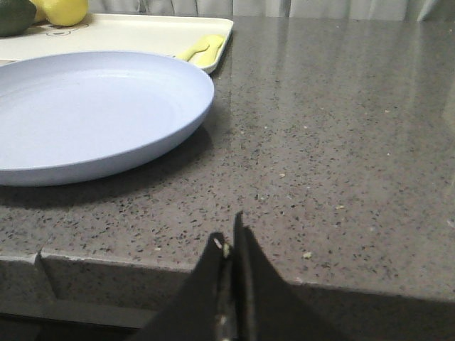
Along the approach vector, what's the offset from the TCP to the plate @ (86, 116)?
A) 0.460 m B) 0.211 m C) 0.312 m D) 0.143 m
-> B)
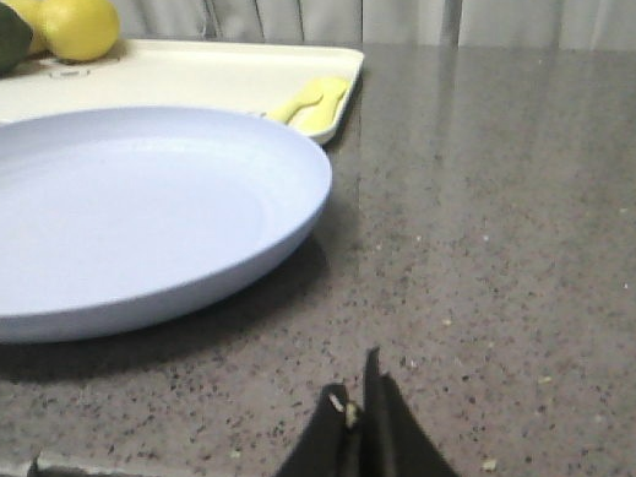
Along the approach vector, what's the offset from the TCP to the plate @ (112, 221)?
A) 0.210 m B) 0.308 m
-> A)
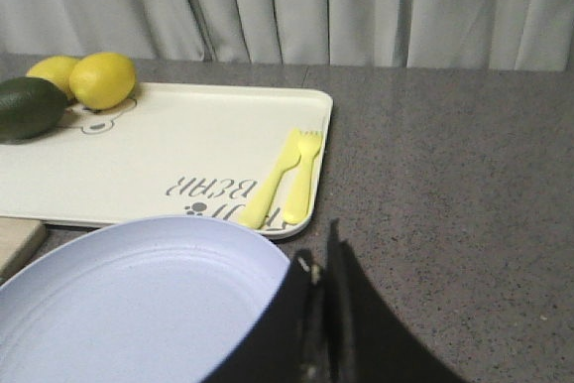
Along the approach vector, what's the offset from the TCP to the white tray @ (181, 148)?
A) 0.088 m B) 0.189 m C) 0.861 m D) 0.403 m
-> D)
